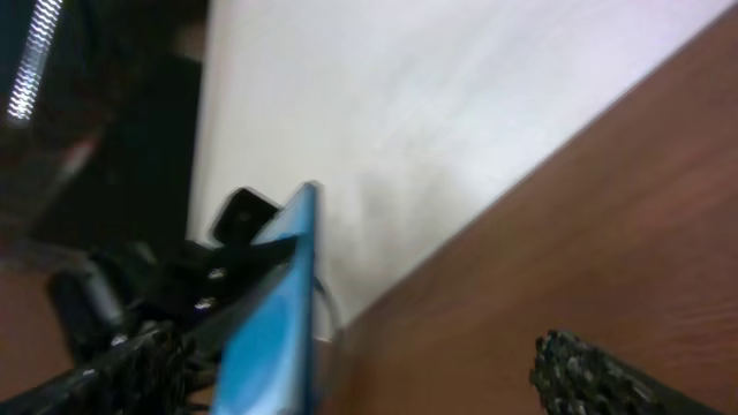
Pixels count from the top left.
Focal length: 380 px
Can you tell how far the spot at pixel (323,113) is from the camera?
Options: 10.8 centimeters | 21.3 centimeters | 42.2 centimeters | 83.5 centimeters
42.2 centimeters
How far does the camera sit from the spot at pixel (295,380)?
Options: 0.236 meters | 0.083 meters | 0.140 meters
0.140 meters
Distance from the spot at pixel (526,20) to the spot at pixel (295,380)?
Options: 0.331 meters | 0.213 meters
0.331 meters
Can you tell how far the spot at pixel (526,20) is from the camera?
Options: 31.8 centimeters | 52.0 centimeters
31.8 centimeters
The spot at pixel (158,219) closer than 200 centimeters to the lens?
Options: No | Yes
Yes
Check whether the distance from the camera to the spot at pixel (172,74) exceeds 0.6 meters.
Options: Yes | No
Yes
